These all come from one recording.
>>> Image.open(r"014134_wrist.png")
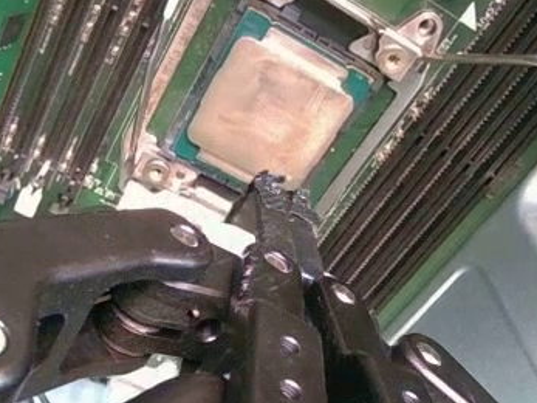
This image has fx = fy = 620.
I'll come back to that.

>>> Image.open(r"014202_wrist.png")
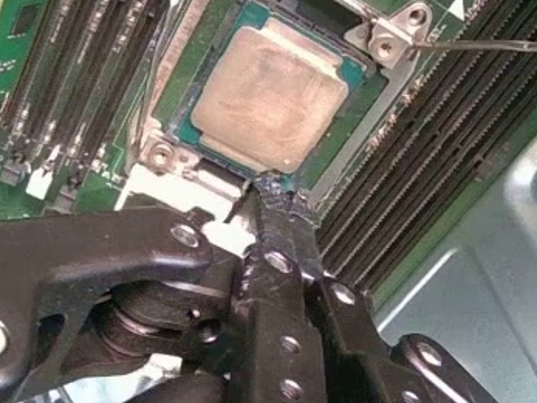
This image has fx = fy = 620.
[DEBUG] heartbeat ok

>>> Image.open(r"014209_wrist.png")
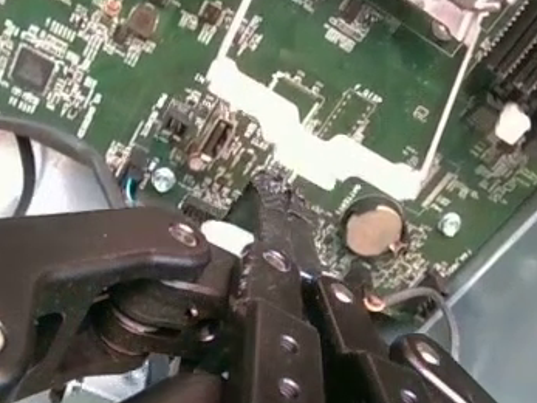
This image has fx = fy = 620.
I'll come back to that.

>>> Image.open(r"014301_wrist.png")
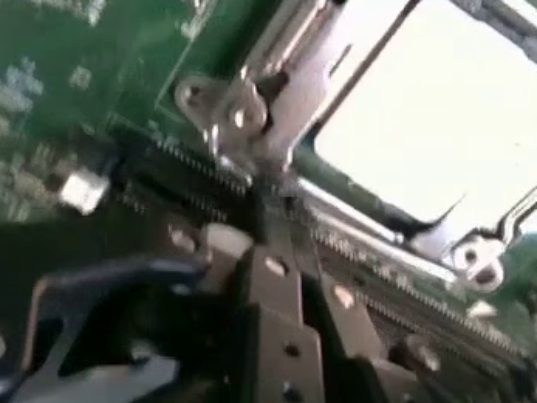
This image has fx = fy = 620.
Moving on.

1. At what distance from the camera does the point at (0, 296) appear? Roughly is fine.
8 cm.
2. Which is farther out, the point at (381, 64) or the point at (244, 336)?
The point at (381, 64).
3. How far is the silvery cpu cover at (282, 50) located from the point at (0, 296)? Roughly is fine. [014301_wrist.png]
9 cm.
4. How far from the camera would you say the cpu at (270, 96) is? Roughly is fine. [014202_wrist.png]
21 cm.
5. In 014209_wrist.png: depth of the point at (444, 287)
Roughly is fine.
23 cm.
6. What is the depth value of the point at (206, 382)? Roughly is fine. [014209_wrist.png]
8 cm.
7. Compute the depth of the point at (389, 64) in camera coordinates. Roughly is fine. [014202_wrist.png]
21 cm.
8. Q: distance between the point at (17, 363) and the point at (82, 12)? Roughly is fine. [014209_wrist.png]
14 cm.
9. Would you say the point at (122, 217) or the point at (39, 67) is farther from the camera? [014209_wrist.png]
The point at (39, 67).
